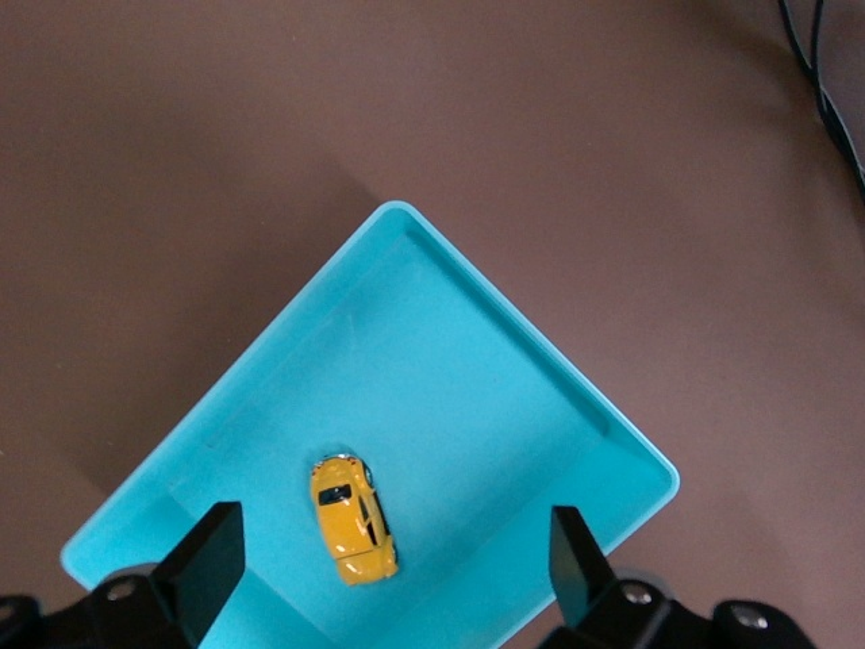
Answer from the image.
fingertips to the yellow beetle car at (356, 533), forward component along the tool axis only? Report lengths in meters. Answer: 0.218 meters.
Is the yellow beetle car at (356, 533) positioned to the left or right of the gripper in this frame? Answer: Left.
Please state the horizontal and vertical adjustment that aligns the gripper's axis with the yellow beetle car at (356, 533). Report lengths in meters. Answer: 0.047 meters to the left; 0.123 meters down.
